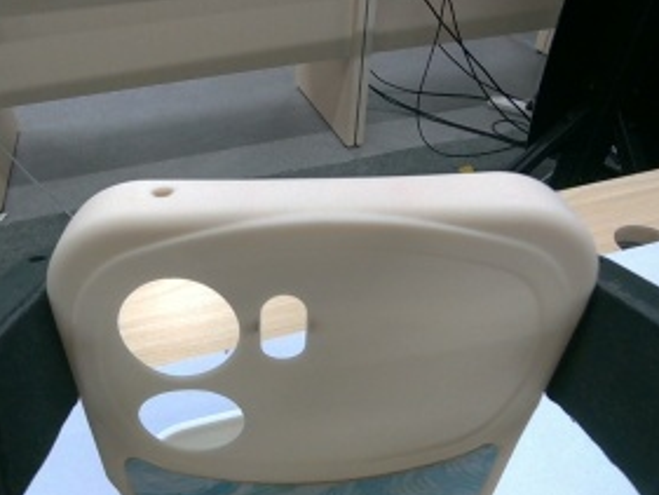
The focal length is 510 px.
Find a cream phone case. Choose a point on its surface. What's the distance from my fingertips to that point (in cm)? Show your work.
Where the fingertips would meet: at (306, 264), depth: about 11.4 cm
Cream phone case: at (378, 266), depth: about 7.3 cm
Ahead = object depth - fingertip depth = 7.3 - 11.4 = -4.1 cm
Right of the fingertips: about 0.7 cm
Down from the fingertips: about -0.2 cm
Straight-line distance = sqrt(ahead^2 + right^2 + down^2) = sqrt((-4.1)^2 + 0.7^2 + (-0.2)^2) = 4.2 cm
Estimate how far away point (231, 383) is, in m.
0.08
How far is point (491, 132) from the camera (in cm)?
177.8
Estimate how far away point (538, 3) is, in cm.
161.3
